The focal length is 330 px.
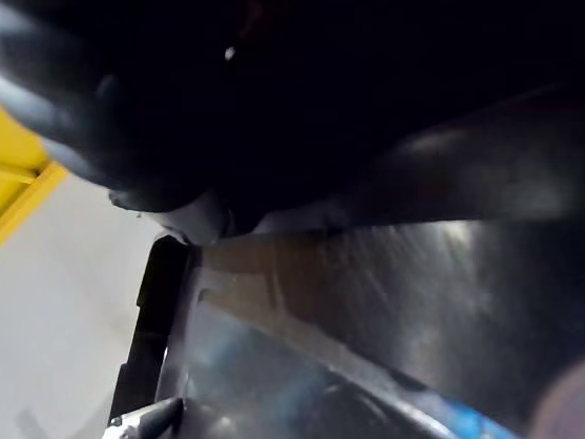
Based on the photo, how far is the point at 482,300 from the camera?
62 millimetres

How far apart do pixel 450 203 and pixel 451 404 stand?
1.54 inches

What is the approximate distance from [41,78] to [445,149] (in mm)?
79

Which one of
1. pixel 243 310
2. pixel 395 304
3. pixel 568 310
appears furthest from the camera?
pixel 243 310

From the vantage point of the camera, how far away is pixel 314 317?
0.292 feet

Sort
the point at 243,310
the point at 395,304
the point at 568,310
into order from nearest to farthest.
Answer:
the point at 568,310 → the point at 395,304 → the point at 243,310

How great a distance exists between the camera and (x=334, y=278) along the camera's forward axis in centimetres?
8.7

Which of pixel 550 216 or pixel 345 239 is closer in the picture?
pixel 550 216

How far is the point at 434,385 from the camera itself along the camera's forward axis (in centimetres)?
6.6

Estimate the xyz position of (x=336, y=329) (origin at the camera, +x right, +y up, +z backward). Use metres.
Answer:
(0.011, -0.028, -0.084)

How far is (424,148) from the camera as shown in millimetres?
76

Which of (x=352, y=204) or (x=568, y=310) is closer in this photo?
(x=568, y=310)

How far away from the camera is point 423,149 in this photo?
0.08 meters

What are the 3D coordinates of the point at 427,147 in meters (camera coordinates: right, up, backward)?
(0.030, 0.016, -0.075)

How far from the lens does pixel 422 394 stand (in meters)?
0.07

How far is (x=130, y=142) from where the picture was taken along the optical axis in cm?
7.3

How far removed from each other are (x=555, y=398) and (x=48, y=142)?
10.5 cm

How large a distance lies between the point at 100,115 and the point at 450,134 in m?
0.07

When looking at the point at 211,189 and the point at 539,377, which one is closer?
the point at 539,377

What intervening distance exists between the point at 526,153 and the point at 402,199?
24 mm

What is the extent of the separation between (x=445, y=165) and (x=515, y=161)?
12 mm

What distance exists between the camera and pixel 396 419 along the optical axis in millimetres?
67

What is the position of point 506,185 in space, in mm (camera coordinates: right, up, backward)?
(41, 6, -64)
